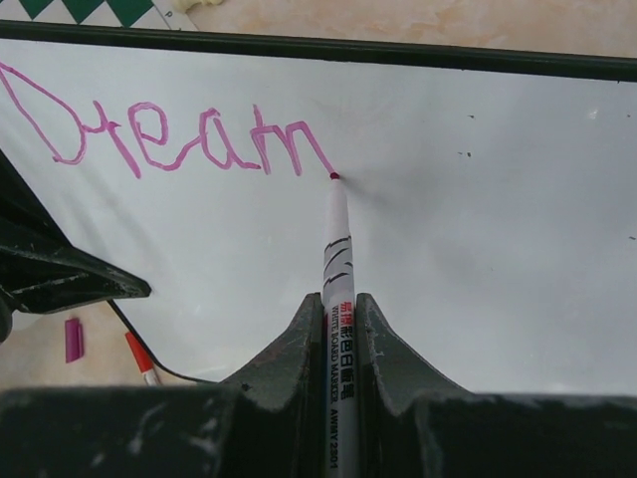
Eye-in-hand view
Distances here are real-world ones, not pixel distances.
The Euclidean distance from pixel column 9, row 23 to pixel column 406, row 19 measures 29 cm.
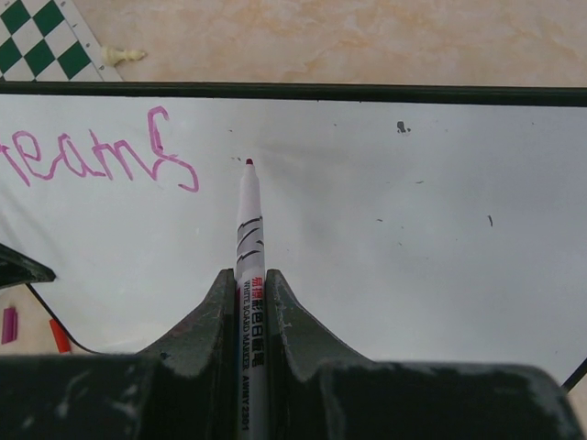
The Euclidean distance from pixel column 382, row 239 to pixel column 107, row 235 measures 17 cm.
